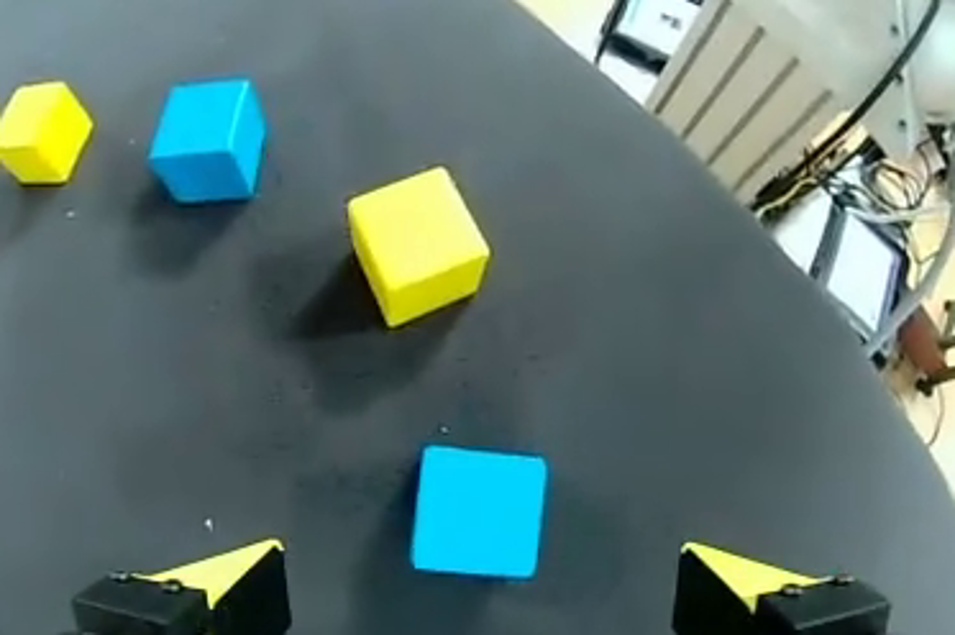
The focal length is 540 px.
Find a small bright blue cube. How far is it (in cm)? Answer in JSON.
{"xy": [482, 498], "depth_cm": 12.5}
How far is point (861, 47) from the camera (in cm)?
28.0
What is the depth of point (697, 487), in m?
0.164
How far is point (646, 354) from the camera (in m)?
0.174
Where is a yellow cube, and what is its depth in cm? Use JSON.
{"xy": [418, 241], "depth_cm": 14.0}
